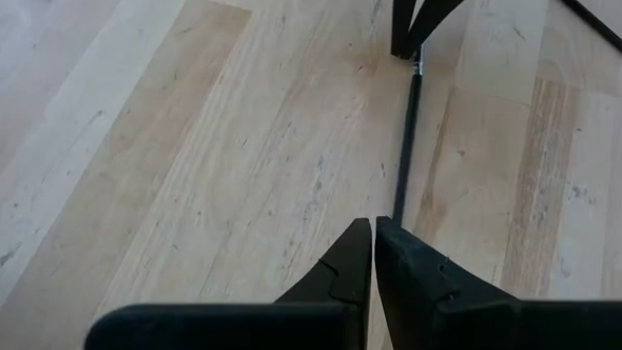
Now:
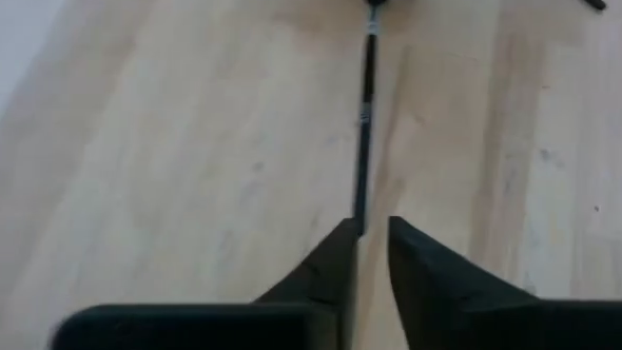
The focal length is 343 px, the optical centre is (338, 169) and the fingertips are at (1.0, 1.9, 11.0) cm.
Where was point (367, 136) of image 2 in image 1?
[410, 164]
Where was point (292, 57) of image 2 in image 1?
[347, 92]
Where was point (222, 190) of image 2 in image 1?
[286, 204]
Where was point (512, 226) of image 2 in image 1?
[544, 255]
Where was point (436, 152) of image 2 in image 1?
[476, 183]
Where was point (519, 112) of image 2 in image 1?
[554, 151]
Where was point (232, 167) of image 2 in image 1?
[294, 185]
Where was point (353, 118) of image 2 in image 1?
[397, 147]
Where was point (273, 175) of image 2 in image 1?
[330, 194]
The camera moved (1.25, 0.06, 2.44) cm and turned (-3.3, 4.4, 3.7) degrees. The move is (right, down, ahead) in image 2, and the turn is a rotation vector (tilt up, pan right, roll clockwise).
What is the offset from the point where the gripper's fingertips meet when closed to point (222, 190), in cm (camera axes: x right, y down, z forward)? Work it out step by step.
Same point in image 1: (286, 204)
Lens distortion: small
With the camera's turn undone = (286, 204) rotated by (3.3, -4.4, -3.7) degrees = (261, 189)
Parallax in x = 261 − 222 = 39 px
Pixels from centre = 261 − 338 = -77 px
Depth = (focal length × move right − pixels from centre × move ahead) ÷ parallax = (343 × 1.25 − (-77) × 2.44) ÷ 39 = (428.75 − (-187.88)) ÷ 39 = 616.63 ÷ 39 = 15.8 cm
Right of the camera = (x − centre x) × depth ÷ focal length = (222 − 338) × 15.8 ÷ 343 = -5.3 cm
Down from the camera = (y − centre y) × depth ÷ focal length = (190 − 169) × 15.8 ÷ 343 = 1.0 cm
From the fingertips = (right, down, depth) − fingertips = (-5.3, 1.0, 15.8) − (1.0, 1.9, 11.0) = (-6.3, -0.9, 4.8) cm
Between the fingers? no
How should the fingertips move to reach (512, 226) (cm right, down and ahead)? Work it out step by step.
Same point in image 1: (544, 255)
Lens distortion: small
With the camera's turn undone = (544, 255) rotated by (3.3, -4.4, -3.7) degrees = (512, 219)
Parallax in y = 219 − 226 = -7 px, too small to triangulate
Depth ≈ 15.5 cm
Right of the camera = (x − centre x) × depth ÷ focal length = (512 − 338) × 15.5 ÷ 343 = 7.9 cm
Down from the camera = (y − centre y) × depth ÷ focal length = (226 − 169) × 15.5 ÷ 343 = 2.6 cm
From the fingertips = (right, down, depth) − fingertips = (7.9, 2.6, 15.5) − (1.0, 1.9, 11.0) = (6.9, 0.7, 4.5) cm
Between the fingers? no
